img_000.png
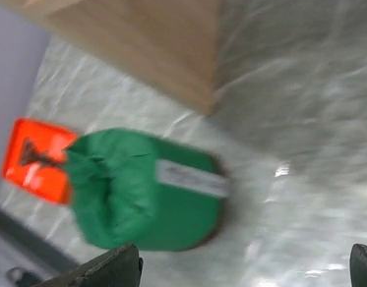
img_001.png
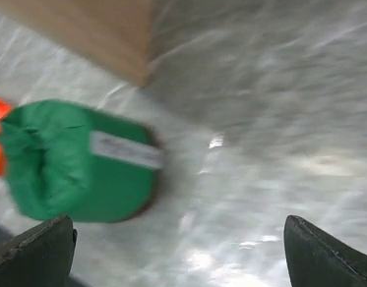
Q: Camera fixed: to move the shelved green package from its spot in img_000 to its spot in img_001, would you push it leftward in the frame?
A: yes
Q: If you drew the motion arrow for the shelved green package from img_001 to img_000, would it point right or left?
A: right
